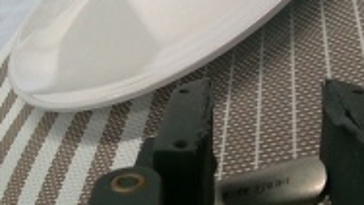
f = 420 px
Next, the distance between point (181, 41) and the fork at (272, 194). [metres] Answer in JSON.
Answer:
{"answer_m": 0.111}
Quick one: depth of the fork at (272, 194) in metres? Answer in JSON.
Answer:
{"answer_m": 0.093}
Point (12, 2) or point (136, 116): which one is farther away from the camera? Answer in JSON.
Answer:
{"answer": "point (12, 2)"}
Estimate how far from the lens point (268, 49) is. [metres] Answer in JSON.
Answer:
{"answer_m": 0.164}
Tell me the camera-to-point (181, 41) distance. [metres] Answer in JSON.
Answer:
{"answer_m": 0.191}
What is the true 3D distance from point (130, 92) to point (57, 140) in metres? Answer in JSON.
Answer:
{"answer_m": 0.057}
